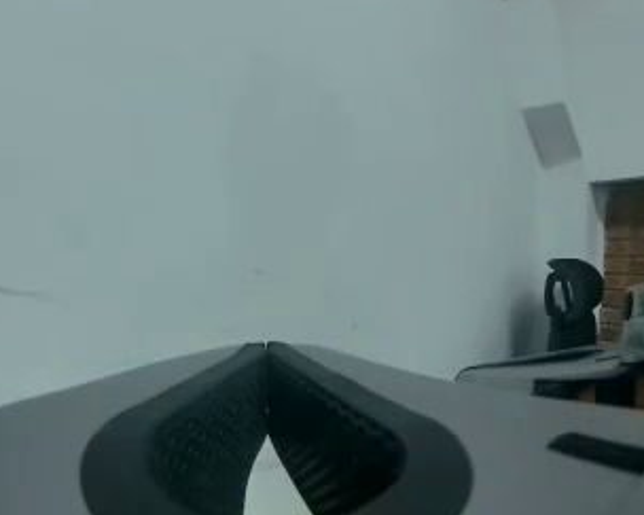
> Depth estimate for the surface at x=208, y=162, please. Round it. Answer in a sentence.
The surface at x=208, y=162 sits 42 cm from the camera.
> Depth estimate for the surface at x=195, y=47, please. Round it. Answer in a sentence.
The surface at x=195, y=47 sits 38 cm from the camera.
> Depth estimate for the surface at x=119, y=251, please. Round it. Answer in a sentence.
The surface at x=119, y=251 sits 37 cm from the camera.
